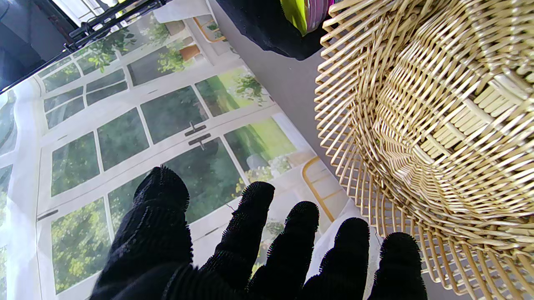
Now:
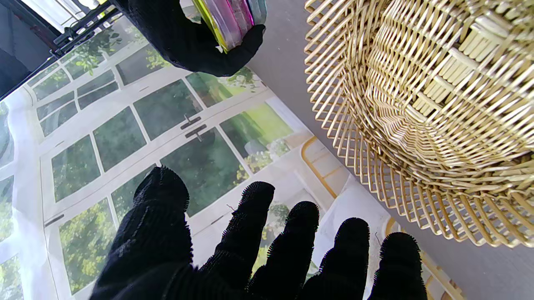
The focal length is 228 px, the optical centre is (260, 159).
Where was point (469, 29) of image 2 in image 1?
[487, 84]
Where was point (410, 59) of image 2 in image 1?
[422, 102]
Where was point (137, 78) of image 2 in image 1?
[147, 80]
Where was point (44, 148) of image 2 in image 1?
[46, 140]
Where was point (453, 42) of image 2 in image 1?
[469, 93]
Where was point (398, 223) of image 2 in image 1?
hidden
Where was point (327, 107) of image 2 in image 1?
[333, 135]
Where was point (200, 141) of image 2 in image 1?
[202, 150]
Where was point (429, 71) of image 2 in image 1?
[441, 116]
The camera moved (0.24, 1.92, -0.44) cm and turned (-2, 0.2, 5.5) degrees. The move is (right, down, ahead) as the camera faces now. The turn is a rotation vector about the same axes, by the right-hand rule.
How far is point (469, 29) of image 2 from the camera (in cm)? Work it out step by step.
In image 1: (487, 84)
Lens distortion: small
Corrected for the turn = (487, 84) rotated by (2, -0.2, -5.5) degrees = (480, 54)
Disparity in y = 54 - 29 = 25 px
Pixels from centre = 54 - 159 = -105 px
Depth = (focal length * move down - pixels from centre * move ahead) / disparity = (228 * 1.92 - (-105) * (-0.44)) / 25 = (437.76 - 46.2) / 25 = 391.56 / 25 = 15.7 cm
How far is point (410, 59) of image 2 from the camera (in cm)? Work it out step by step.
In image 1: (422, 102)
Lens distortion: small
Corrected for the turn = (422, 102) rotated by (2, -0.2, -5.5) degrees = (416, 78)
Disparity in y = 78 - 59 = 19 px
Pixels from centre = 78 - 159 = -81 px
Depth = (focal length * move down - pixels from centre * move ahead) / disparity = (228 * 1.92 - (-81) * (-0.44)) / 19 = (437.76 - 35.64) / 19 = 402.12 / 19 = 21.2 cm
